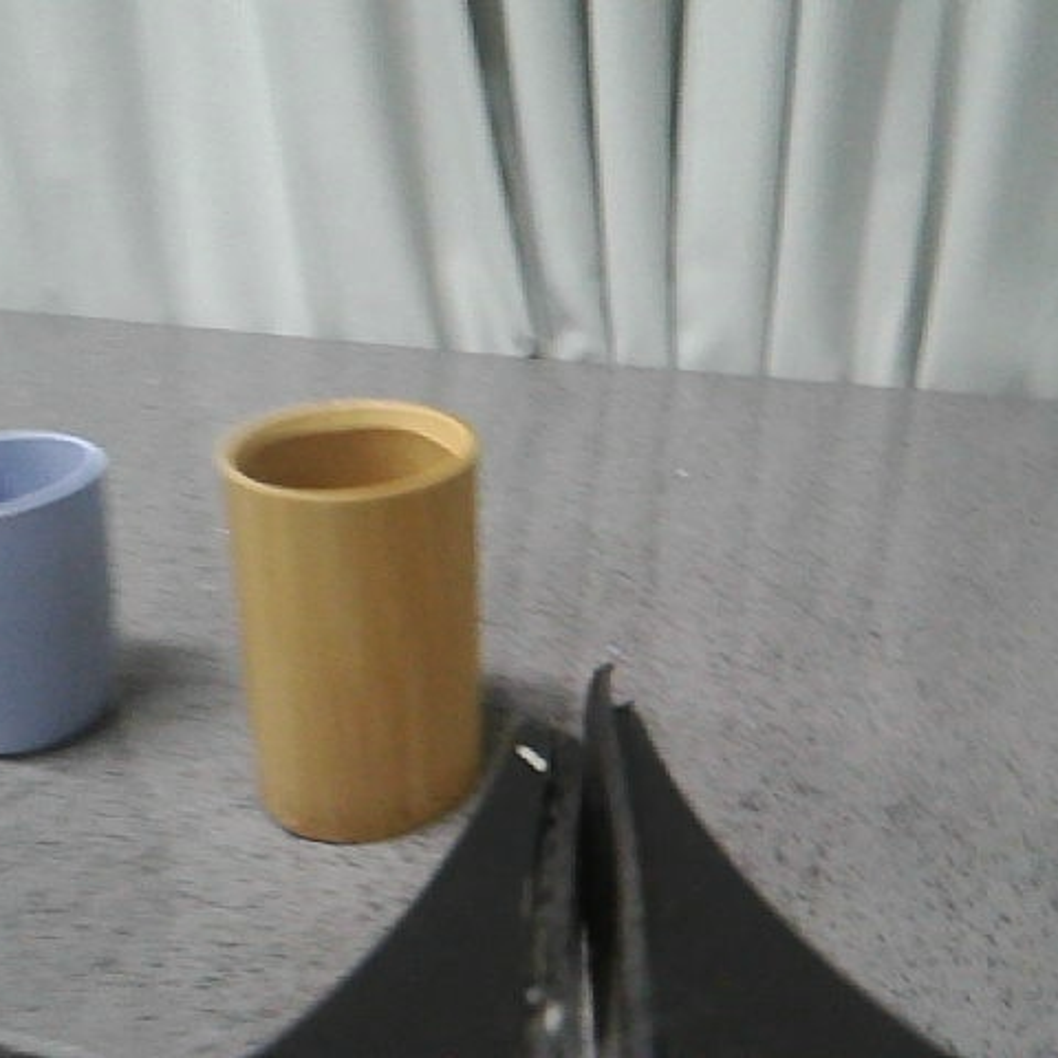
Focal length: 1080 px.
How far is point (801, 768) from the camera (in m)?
0.40
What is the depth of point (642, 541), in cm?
57.0
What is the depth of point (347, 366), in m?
0.84
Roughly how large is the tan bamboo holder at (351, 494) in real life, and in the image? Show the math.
Real size: about 14.9 cm
Edges: (348, 402), (352, 841)
Size in pixels = sqrt((352 - 348)^2 + (841 - 402)^2) = 439 px
